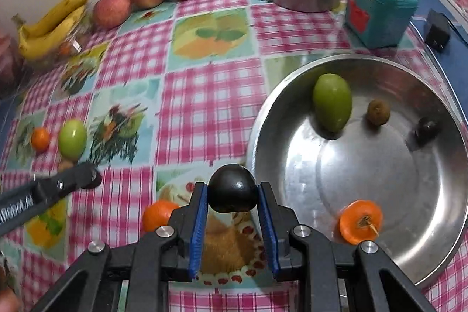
The dark plum at column 233, row 189 is roughly 26mm across.
Comparing how far the dark plum at column 233, row 189 and the bench at column 202, row 106 are from the camera, the nearer is the dark plum.
Between the green fruit at column 333, row 102 and the dark plum at column 233, row 189, the distance is 129mm.
